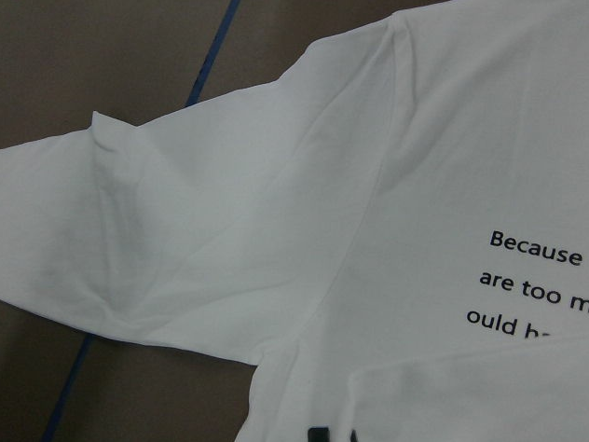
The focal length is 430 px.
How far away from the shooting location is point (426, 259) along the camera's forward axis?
0.849ft

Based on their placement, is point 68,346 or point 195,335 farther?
point 68,346

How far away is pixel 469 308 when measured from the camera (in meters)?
0.243

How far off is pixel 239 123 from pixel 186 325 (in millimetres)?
159

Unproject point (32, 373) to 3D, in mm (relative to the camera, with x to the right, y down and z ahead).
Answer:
(-217, 126, 356)

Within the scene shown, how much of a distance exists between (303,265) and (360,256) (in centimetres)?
3.9

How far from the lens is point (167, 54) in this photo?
39.5cm

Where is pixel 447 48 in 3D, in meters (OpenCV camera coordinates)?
(0.103, -0.117, 0.290)

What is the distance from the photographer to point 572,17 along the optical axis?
0.264m

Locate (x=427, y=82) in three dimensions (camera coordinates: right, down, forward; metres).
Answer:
(0.089, -0.093, 0.289)

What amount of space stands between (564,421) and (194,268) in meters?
0.242

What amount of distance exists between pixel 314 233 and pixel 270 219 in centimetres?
3.5

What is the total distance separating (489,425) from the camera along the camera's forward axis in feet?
0.732

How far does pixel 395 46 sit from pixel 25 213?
1.194ft

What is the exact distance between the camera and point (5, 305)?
0.391 m

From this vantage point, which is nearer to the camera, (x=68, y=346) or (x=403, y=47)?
(x=403, y=47)

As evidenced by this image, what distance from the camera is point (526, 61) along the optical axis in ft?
0.879

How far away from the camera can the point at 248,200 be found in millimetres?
318

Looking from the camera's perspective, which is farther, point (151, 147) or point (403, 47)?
point (151, 147)

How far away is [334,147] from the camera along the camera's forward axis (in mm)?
302

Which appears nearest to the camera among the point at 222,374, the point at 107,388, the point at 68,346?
the point at 222,374

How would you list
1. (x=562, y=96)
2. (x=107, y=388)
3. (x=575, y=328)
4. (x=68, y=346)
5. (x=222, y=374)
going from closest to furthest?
(x=575, y=328) < (x=562, y=96) < (x=222, y=374) < (x=107, y=388) < (x=68, y=346)

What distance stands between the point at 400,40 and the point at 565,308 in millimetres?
202
